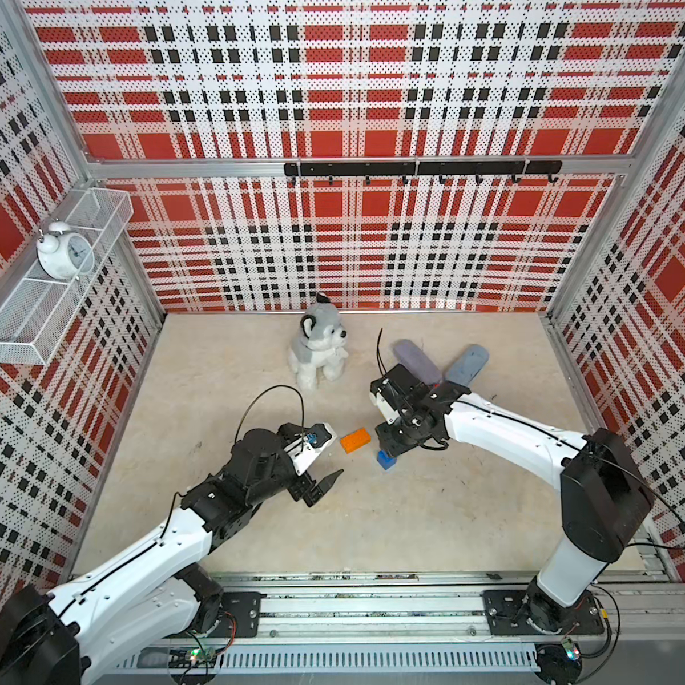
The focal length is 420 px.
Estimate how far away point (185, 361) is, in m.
1.139
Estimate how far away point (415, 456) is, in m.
0.943
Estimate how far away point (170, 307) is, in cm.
125.7
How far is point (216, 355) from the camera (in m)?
1.160
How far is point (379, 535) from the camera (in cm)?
84.4
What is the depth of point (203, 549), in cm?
54.8
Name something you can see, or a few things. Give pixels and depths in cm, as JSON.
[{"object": "grey white husky plush", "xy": [318, 352], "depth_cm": 100.3}]
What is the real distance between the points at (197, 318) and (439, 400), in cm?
88.7
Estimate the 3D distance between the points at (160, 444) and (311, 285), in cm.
58.6
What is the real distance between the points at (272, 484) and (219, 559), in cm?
28.0
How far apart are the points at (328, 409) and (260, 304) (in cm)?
42.5
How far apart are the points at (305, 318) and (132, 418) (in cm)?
50.2
